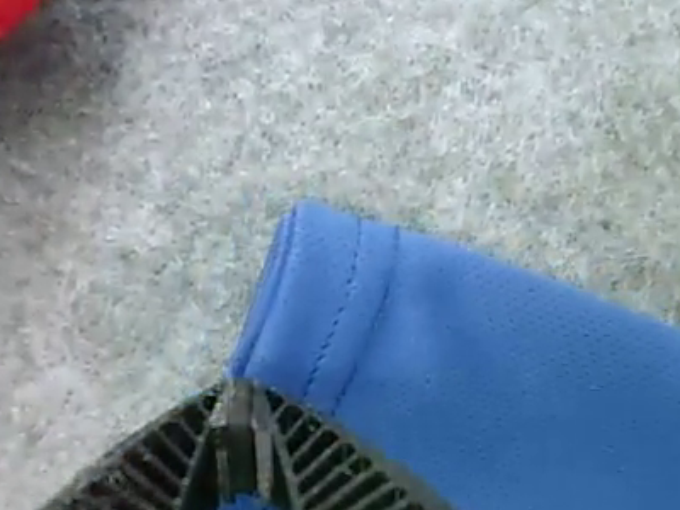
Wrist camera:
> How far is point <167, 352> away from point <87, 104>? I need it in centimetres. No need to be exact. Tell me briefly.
Point <167, 352> and point <87, 104> sit about 5 centimetres from each other.
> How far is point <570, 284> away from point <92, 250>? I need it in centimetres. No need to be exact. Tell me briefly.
Point <570, 284> and point <92, 250> sit about 9 centimetres from each other.
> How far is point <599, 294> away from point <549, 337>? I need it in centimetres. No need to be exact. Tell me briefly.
Point <599, 294> and point <549, 337> sit about 2 centimetres from each other.
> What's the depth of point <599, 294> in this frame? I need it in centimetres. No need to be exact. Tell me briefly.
Looking through the camera, point <599, 294> is about 15 centimetres away.
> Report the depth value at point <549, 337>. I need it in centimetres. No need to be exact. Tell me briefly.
The range from the camera to point <549, 337> is 14 centimetres.
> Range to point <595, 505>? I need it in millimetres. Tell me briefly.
Point <595, 505> sits 140 millimetres from the camera.
